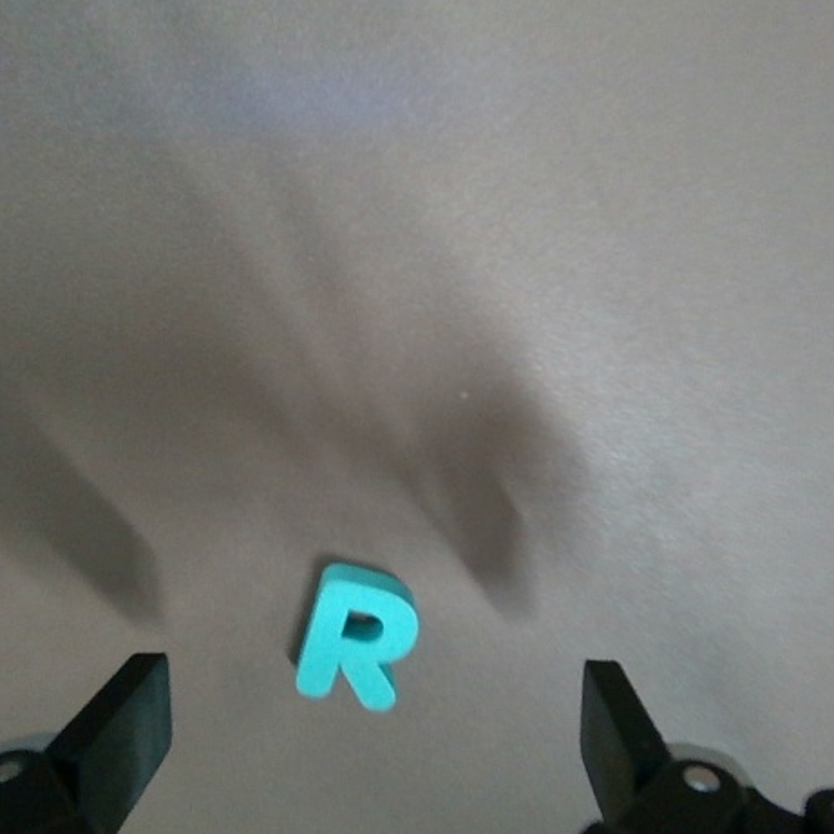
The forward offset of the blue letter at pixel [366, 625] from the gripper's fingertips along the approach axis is 7 mm.
